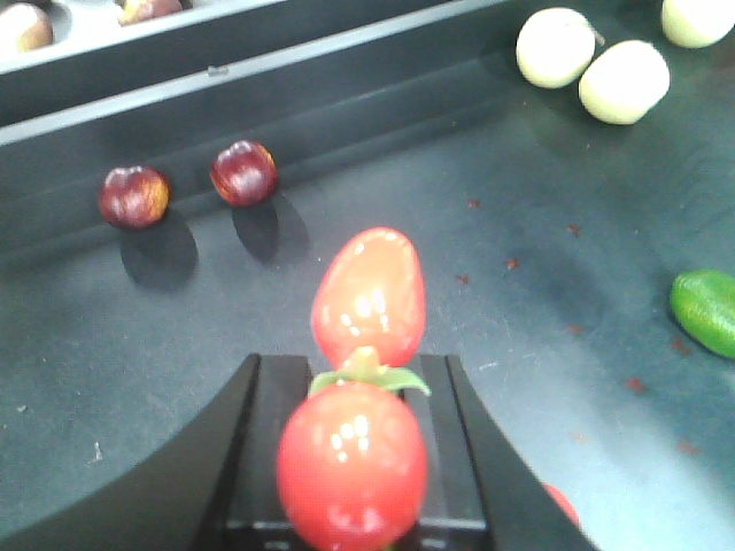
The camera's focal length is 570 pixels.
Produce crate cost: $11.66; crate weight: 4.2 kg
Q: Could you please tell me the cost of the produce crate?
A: The produce crate costs $11.66.
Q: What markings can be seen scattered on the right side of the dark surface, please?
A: Small reddish-brown spots
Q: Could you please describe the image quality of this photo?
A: The photo is slightly soft and grainy, with some washed-out glare on the dark surface.
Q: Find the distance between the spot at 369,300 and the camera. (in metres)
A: 0.120 m
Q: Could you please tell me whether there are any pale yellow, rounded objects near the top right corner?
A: Yes, there are.
